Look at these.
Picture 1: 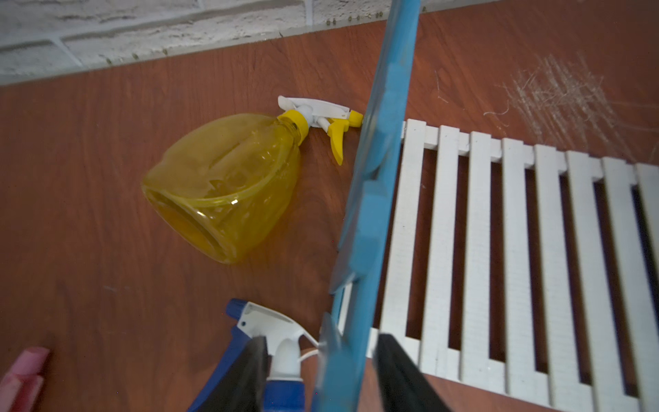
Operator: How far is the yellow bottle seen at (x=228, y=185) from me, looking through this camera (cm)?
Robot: 15.8
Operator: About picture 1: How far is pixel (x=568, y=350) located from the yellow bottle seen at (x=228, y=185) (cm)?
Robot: 28.2
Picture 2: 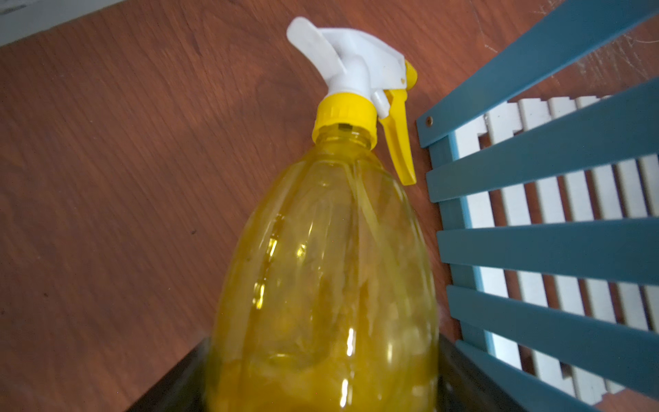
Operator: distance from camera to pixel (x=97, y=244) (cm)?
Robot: 12.7
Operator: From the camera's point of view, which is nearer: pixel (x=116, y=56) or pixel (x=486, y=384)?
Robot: pixel (x=486, y=384)
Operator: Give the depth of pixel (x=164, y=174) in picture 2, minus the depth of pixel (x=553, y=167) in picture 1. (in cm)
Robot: -9.2
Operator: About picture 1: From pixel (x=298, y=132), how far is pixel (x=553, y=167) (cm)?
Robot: 25.5
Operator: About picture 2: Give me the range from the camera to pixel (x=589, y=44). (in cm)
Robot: 7.9
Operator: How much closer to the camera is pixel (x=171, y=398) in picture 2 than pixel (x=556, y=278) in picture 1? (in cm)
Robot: 13.1
